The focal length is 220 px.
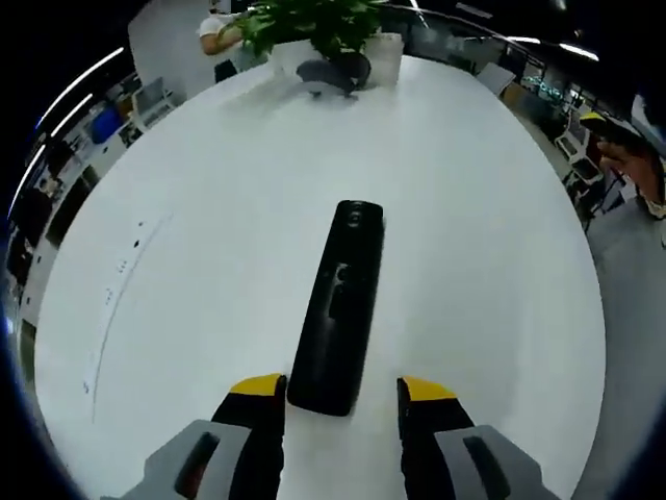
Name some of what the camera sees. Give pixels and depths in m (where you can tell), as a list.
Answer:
- white table (480, 240): 0.179 m
- plant (311, 27)
- long black remote control (338, 304): 0.135 m

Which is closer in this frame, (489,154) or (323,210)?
(323,210)

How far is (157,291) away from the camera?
5.97 inches

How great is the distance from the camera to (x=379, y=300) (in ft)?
0.503

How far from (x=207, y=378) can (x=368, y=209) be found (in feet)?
0.576

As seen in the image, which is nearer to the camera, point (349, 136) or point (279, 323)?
point (279, 323)

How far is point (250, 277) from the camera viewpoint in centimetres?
16.0

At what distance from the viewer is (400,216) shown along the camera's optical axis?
18.9cm

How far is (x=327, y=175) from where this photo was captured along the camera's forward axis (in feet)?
0.700

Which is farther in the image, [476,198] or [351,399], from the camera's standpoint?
[476,198]

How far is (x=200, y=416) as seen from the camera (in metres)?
0.108

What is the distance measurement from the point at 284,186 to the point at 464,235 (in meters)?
0.180

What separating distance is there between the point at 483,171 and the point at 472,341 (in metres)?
0.227

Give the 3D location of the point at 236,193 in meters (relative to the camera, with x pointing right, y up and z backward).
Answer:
(-0.111, 0.076, -0.203)

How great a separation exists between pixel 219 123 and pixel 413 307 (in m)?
0.436

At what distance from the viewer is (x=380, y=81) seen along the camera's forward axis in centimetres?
40.7

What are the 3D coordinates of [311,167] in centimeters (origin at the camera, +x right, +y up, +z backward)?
(-3.3, 10.6, -22.0)

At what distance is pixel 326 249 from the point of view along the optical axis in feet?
0.509
